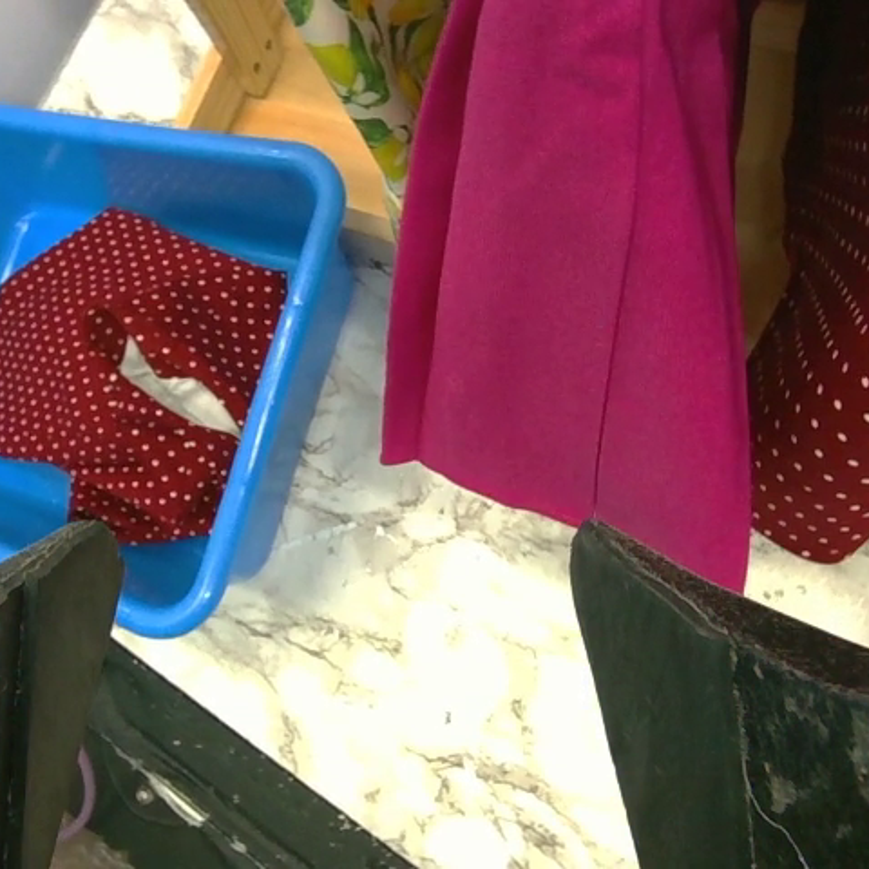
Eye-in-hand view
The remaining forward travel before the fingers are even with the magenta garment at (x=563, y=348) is 8.4 cm.
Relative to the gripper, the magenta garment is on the right.
